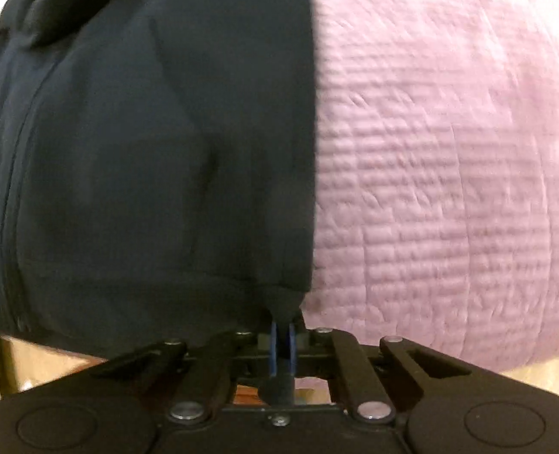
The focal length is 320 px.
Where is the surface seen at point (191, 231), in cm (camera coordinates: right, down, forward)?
(-5.3, 0.3, 18.7)

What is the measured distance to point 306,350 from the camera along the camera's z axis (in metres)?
0.092

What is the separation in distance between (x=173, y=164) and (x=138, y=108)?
5.7 cm

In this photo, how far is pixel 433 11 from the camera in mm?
198

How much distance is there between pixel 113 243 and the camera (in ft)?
0.626

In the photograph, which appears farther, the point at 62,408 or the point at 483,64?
the point at 483,64

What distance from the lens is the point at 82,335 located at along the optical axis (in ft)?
0.627

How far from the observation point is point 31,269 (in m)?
0.196

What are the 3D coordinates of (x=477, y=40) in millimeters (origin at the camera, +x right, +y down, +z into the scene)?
(160, -154, 190)

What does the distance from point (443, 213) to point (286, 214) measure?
0.324 ft

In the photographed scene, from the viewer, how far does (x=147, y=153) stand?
7.54 inches

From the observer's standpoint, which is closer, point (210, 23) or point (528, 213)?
point (528, 213)

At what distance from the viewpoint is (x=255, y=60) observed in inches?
7.56

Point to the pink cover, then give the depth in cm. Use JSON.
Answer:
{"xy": [450, 155], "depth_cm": 18.4}

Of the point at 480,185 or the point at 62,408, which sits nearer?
the point at 62,408

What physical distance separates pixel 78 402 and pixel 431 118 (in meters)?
0.229

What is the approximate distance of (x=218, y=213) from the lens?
18.7 cm

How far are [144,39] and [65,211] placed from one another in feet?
0.482
